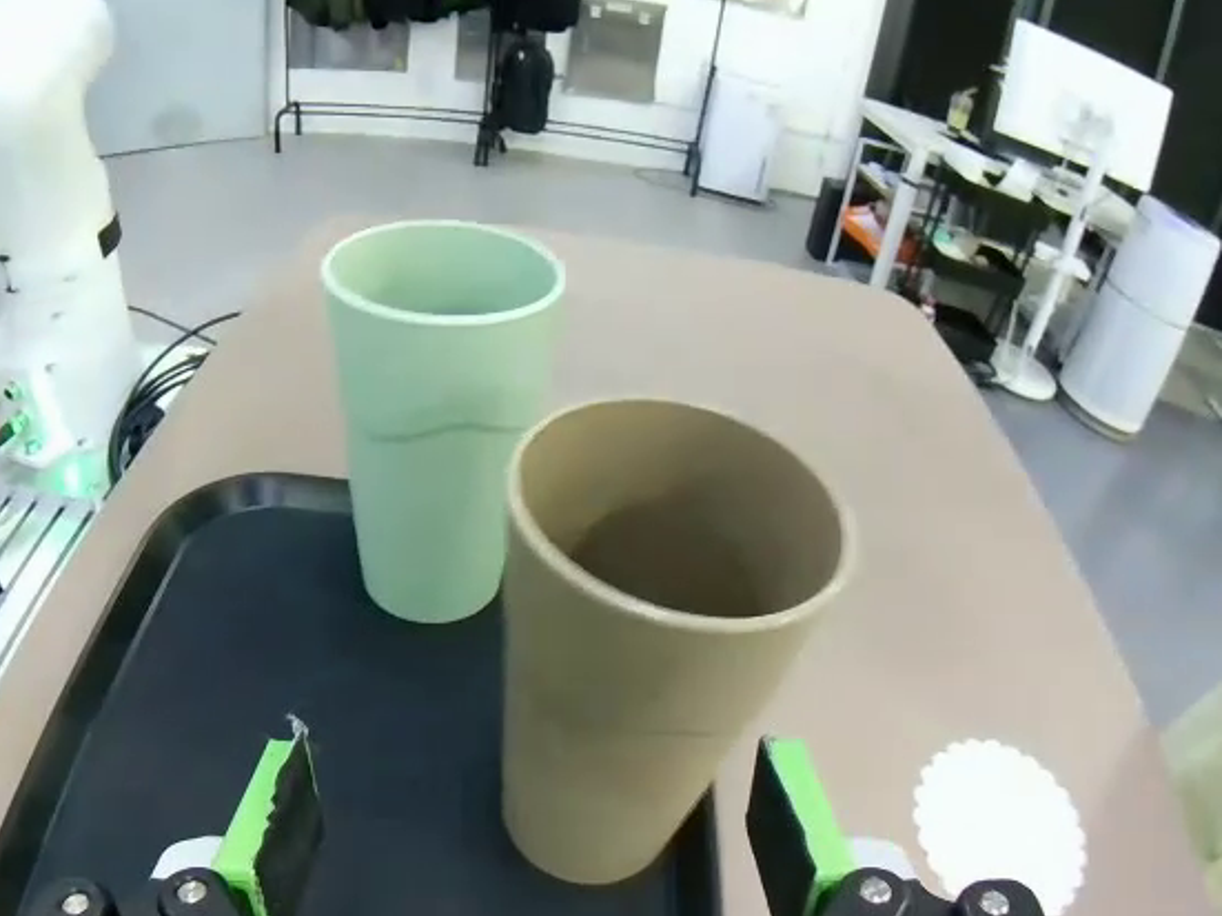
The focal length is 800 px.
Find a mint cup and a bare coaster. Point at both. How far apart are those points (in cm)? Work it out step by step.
Mint cup: at (444, 422), depth ≈ 27.0 cm
Bare coaster: at (1001, 823), depth ≈ 29.8 cm
Offset across the image ≈ 29.5 cm
Depth offset = 29.8 − 27.0 = 2.8 cm
Distance = √(offset across the image² + depth offset²) = √(29.5² + 2.8²) = 29.6 cm
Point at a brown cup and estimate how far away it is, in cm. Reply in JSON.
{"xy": [666, 630], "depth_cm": 15.9}
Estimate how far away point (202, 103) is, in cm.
342.1
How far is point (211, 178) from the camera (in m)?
3.203
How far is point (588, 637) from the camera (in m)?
0.170
